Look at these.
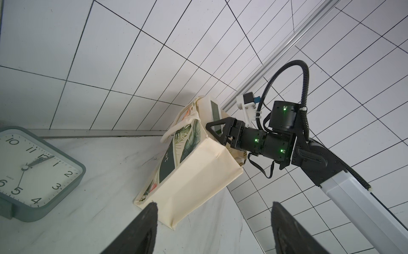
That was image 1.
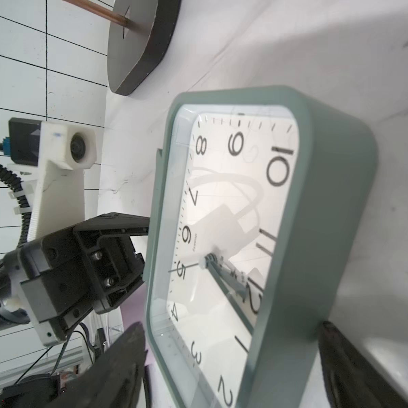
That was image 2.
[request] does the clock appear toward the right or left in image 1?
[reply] left
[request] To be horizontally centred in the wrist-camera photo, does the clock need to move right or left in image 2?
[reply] left
